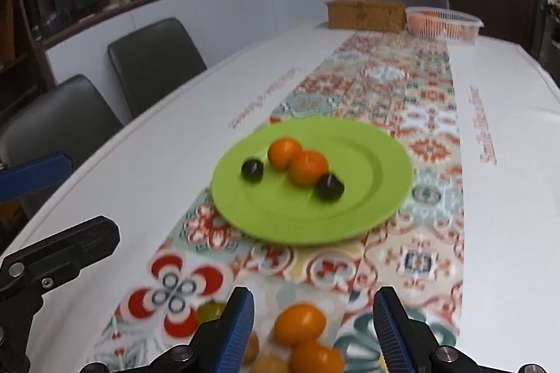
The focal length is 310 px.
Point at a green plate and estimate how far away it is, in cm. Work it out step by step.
Position in the image: (276, 211)
Endpoints: (211, 181), (411, 181)
Span in the image = 411 - 211 = 200 px
Actual span ≈ 21.4 cm
Distance from the camera = focal length * actual span / span in the image = 310 * 21.4 / 200 = 33.2 cm
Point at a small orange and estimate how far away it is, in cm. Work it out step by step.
Position in the image: (307, 166)
Endpoints: (292, 181), (322, 154)
Span in the image = sqrt((322 - 292)^2 + (181 - 154)^2) = 40 px
Actual span ≈ 4.1 cm
Distance from the camera = focal length * actual span / span in the image = 310 * 4.1 / 40 = 31.8 cm
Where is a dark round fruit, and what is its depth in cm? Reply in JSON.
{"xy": [329, 189], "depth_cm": 30.2}
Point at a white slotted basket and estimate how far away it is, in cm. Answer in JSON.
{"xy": [425, 22], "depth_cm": 79.3}
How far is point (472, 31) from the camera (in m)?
0.767
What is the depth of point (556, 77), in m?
0.581
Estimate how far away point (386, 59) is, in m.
0.654
